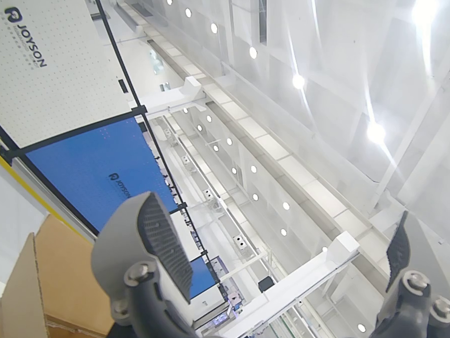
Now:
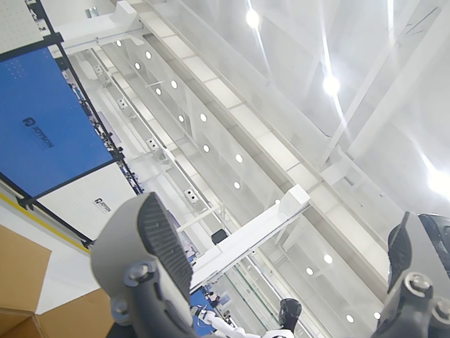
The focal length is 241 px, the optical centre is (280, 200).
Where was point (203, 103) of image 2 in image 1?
[254, 156]
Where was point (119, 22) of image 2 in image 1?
[187, 93]
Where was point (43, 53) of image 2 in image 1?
[130, 120]
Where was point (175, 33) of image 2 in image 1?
[231, 99]
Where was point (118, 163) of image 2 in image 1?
[181, 211]
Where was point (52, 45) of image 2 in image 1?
[138, 115]
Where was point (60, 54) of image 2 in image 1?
[142, 120]
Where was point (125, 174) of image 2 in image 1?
[186, 221]
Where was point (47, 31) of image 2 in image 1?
[134, 104]
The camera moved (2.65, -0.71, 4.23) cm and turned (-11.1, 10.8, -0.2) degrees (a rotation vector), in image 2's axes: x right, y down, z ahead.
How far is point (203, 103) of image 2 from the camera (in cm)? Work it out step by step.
Same point in image 1: (254, 156)
Lens distortion: small
With the camera's turn undone = (254, 156) rotated by (11.1, -10.8, 0.2) degrees = (204, 102)
Shift in x = 204 - 203 = 1 px, too small to triangulate
Depth ≈ 648.5 cm
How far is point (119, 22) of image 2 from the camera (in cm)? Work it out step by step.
Same point in image 1: (187, 93)
Lens distortion: too large to triangulate
Depth ≈ 610.5 cm
